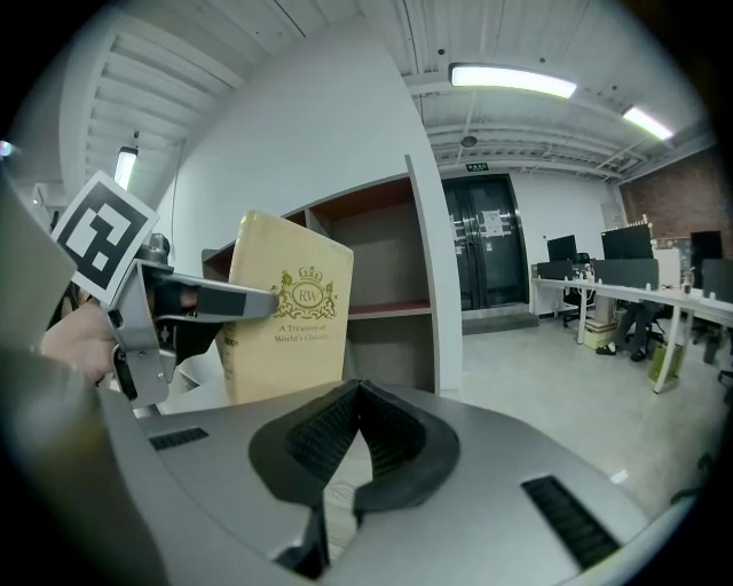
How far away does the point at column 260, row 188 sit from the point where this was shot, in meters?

Estimated at 0.567 meters.

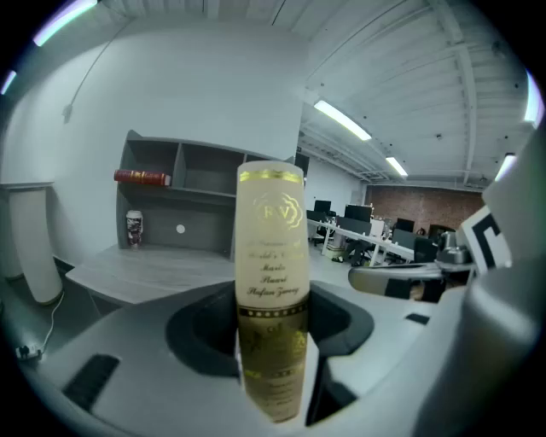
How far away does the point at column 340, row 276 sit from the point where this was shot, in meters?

Estimated at 2.008 meters.

